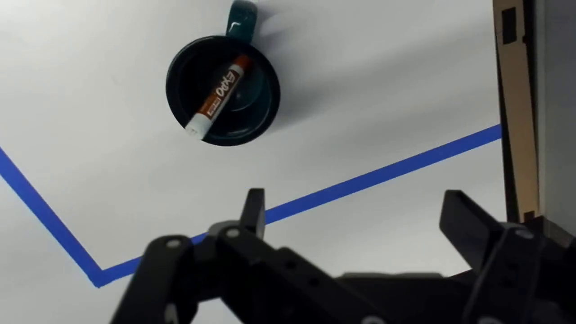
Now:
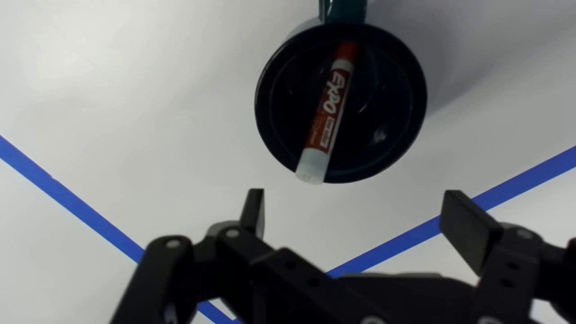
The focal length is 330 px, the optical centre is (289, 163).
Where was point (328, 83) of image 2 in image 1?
[223, 77]
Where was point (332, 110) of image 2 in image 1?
[221, 94]
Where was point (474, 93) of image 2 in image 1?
[323, 116]
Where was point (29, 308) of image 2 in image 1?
out of view
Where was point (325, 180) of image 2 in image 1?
[204, 138]
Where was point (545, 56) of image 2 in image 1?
[367, 104]
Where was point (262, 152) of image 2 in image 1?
[165, 121]
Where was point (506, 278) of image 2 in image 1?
on the gripper
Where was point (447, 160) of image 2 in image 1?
[301, 160]
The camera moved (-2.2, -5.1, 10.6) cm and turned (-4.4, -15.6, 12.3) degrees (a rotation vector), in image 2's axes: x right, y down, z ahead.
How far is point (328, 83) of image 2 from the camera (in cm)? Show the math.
Match in image 1: (223, 77)
Lens distortion: small
Without the rotation = (223, 77) rotated by (4.4, 15.6, -12.3) degrees = (293, 58)
Shift in x = 293 - 328 = -35 px
Pixels from centre = 293 - 289 = 4 px
Depth = (focal length * move right - pixels from centre * move ahead) / shift = (330 * (-2.2) - 4 * 10.6) / (-35) = (-726 - 42.4) / (-35) = -768.4 / (-35) = 22.0 cm
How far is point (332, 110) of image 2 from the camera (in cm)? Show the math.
Match in image 1: (221, 94)
Lens distortion: small
Without the rotation = (221, 94) rotated by (4.4, 15.6, -12.3) degrees = (295, 76)
Shift in x = 295 - 332 = -37 px
Pixels from centre = 295 - 289 = 6 px
Depth = (focal length * move right - pixels from centre * move ahead) / shift = (330 * (-2.2) - 6 * 10.6) / (-37) = (-726 - 63.6) / (-37) = -789.6 / (-37) = 21.3 cm
